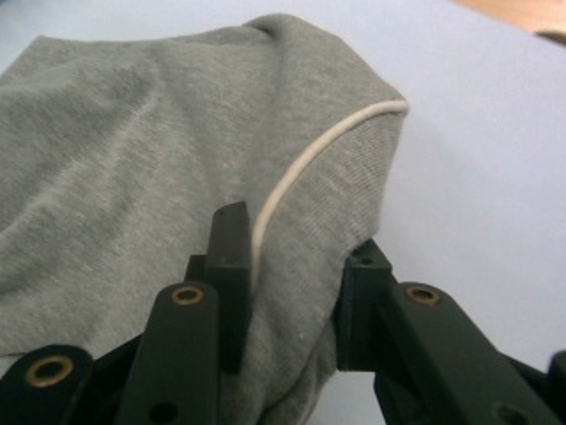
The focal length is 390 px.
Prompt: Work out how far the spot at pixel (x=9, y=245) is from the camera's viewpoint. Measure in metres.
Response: 0.140m

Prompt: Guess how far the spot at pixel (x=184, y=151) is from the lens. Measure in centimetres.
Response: 16.3cm

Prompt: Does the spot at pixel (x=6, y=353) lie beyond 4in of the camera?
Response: Yes

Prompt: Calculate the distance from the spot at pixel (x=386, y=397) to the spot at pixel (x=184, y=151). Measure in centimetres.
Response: 12.5cm

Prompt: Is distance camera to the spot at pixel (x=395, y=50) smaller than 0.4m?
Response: Yes

